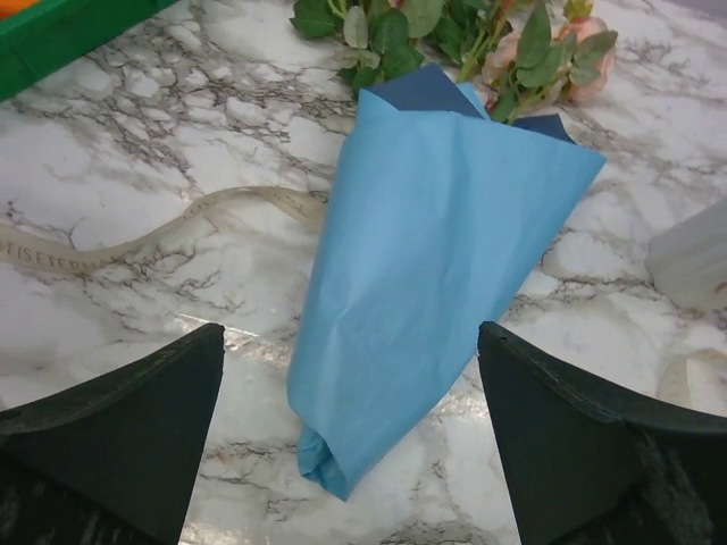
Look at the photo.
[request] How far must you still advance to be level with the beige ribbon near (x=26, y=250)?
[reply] 15.0 cm
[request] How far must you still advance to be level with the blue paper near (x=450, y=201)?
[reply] 16.5 cm
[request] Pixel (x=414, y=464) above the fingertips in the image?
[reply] No
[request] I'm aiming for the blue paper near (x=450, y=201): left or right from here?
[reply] Right
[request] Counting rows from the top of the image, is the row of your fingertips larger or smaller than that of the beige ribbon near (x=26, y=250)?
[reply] Larger
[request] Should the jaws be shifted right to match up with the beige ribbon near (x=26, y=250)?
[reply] No
